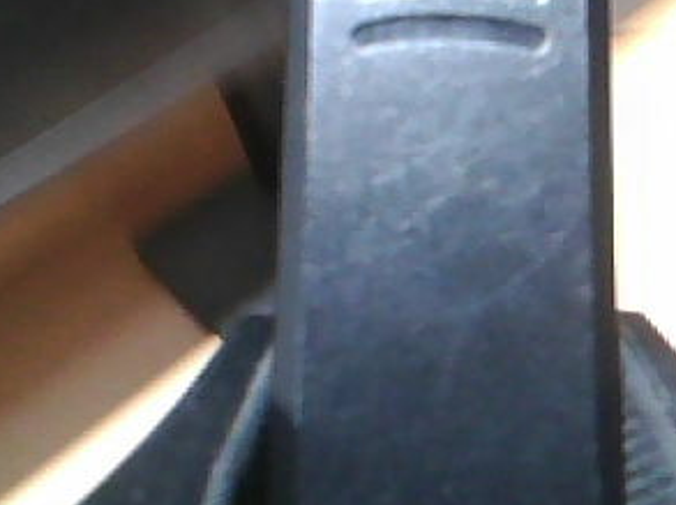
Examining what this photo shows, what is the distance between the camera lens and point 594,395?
0.088 m

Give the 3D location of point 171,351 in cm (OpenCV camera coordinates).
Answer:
(-7.4, 4.4, 53.1)

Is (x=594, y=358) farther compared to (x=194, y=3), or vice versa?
(x=194, y=3)

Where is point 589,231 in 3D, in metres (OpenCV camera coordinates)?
(0.021, -0.002, 0.092)

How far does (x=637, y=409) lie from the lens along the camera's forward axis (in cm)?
9.3

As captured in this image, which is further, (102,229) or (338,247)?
(102,229)

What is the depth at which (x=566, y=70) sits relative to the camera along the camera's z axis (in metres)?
0.095

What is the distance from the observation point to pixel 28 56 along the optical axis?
37.8 cm

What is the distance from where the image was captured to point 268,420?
0.092 metres

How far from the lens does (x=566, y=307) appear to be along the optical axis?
9.1 centimetres

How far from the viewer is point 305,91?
0.319ft

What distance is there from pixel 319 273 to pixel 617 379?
0.082ft

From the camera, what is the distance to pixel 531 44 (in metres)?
0.096

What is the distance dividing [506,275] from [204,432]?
0.087 feet

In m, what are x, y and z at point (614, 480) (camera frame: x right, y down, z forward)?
(0.020, 0.017, 0.084)

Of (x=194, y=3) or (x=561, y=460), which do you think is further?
(x=194, y=3)

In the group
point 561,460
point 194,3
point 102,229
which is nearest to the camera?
point 561,460

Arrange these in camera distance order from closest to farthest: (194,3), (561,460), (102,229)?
(561,460)
(194,3)
(102,229)

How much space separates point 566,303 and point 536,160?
0.012m

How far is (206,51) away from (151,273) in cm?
18.5

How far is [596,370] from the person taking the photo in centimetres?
8.9

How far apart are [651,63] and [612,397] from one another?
52.1 centimetres
